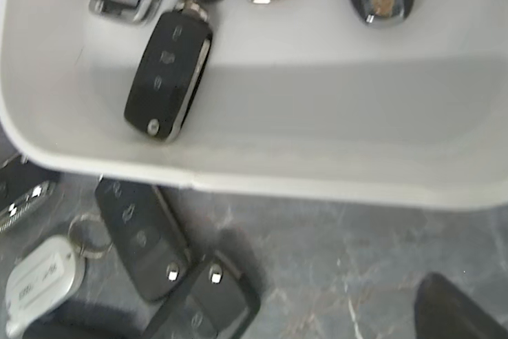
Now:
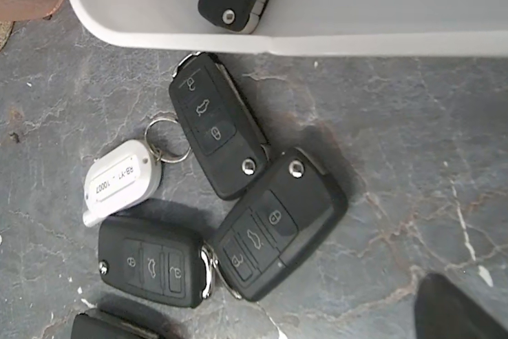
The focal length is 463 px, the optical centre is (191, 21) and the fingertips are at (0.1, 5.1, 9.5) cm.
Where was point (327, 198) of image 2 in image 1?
[242, 301]
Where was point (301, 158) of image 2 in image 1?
[219, 263]
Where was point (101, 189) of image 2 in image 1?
[24, 293]
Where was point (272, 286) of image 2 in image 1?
out of view
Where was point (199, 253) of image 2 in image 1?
out of view
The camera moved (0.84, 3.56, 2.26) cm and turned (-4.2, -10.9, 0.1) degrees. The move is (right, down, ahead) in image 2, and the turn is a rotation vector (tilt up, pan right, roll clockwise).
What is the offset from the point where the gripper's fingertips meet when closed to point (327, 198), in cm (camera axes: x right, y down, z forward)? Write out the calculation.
Match in image 1: (242, 301)
Lens distortion: small, but non-square pixels can throw off triangulation
Depth ≈ 18.3 cm
Right of the camera ≈ 5.4 cm
Down from the camera ≈ 6.5 cm
Offset = (right, down, depth) - fingertips = (5.4, 6.5, 18.3) - (0.1, 5.1, 9.5) = (5.3, 1.4, 8.8) cm
Between the fingers? no
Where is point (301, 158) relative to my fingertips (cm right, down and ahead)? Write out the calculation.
Match in image 1: (219, 263)
Lens distortion: small, but non-square pixels can throw off triangulation
Depth ≈ 19.2 cm
Right of the camera ≈ 4.6 cm
Down from the camera ≈ 5.3 cm
Offset = (right, down, depth) - fingertips = (4.6, 5.3, 19.2) - (0.1, 5.1, 9.5) = (4.5, 0.2, 9.7) cm
Between the fingers? no
